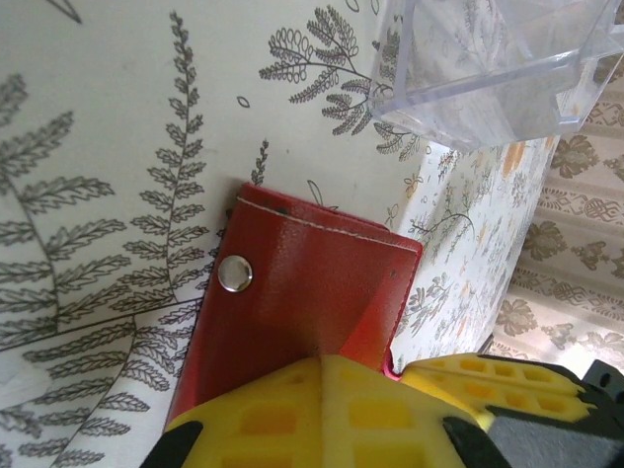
### Pick the nearer of the spot at [436, 375] and the spot at [328, 41].
[1] the spot at [328, 41]
[2] the spot at [436, 375]
1

### Between the spot at [378, 76] and the spot at [382, 20], how far is it (inches)?
0.5 inches

### How far is the spot at [378, 76] from me, looking through this camera?
[1] 6.3 inches
[2] 4.2 inches
2

### Any idea how far the spot at [436, 375] is from the spot at [328, 41]?
[1] 0.5 inches
[2] 2.3 inches
[3] 1.0 inches
[4] 5.0 inches
4

### What's the depth of the spot at [382, 20] in this frame?
[1] 0.9 inches
[2] 3.9 inches
[3] 1.9 inches
[4] 8.2 inches
2

### If I'm looking through this camera, how far away is the spot at [127, 311]?
[1] 6.1 inches
[2] 2.6 inches
[3] 4.0 inches
[4] 9.4 inches
2

